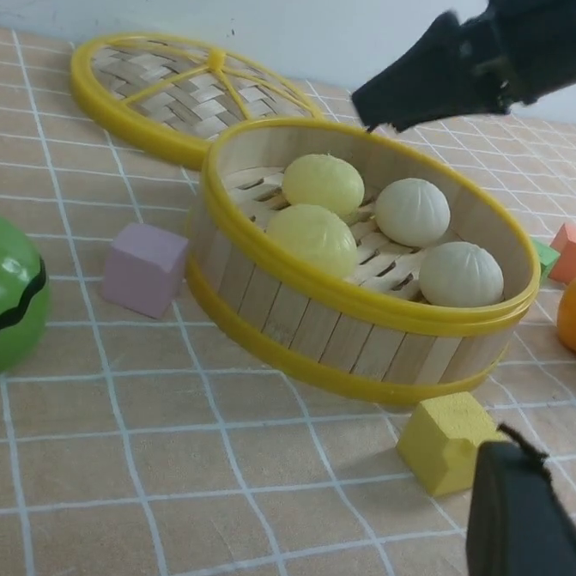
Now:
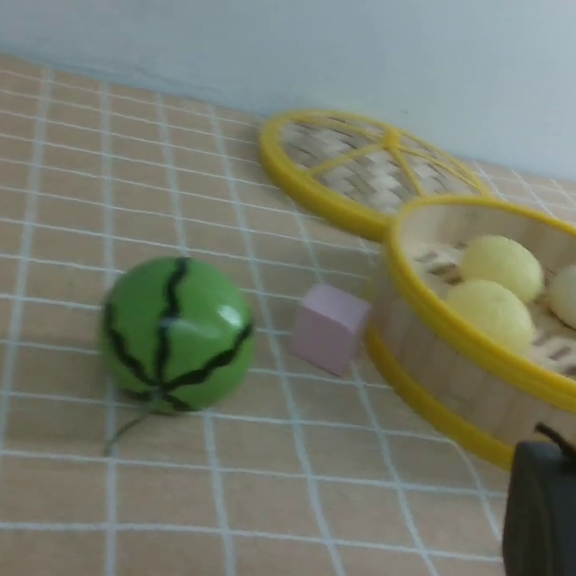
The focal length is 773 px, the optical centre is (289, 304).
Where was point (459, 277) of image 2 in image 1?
[286, 202]
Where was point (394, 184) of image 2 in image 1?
[219, 110]
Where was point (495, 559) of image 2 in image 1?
[321, 485]
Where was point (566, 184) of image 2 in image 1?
hidden
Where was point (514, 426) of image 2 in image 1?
[337, 348]
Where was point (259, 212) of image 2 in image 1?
[70, 148]
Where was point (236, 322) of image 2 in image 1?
[23, 275]
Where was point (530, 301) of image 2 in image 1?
[355, 221]
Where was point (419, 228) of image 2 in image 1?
[242, 155]
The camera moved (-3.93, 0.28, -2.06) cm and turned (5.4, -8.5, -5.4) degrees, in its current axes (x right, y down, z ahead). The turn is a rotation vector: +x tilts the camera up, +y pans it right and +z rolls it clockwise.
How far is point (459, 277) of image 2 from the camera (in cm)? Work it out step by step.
Same point in image 1: (286, 202)
Lens distortion: small
With the camera's turn undone = (286, 202) rotated by (-5.4, 8.5, 5.4) degrees = (407, 280)
Shift in x = 407 - 459 = -52 px
Pixels from centre = 407 - 289 = 118 px
Depth = (focal length * move right - pixels from centre * move ahead) / shift = (773 * (-3.93) - 118 * (-2.06)) / (-52) = (-3037.89 - (-243.08)) / (-52) = -2794.81 / (-52) = 53.7 cm
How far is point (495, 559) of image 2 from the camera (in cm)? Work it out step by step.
Same point in image 1: (321, 485)
Lens distortion: small
With the camera's turn undone = (321, 485) rotated by (-5.4, 8.5, 5.4) degrees = (418, 575)
Shift in x = 418 - 495 = -77 px
Pixels from centre = 418 - 289 = 129 px
Depth = (focal length * move right - pixels from centre * move ahead) / shift = (773 * (-3.93) - 129 * (-2.06)) / (-77) = (-3037.89 - (-265.74)) / (-77) = -2772.15 / (-77) = 36.0 cm
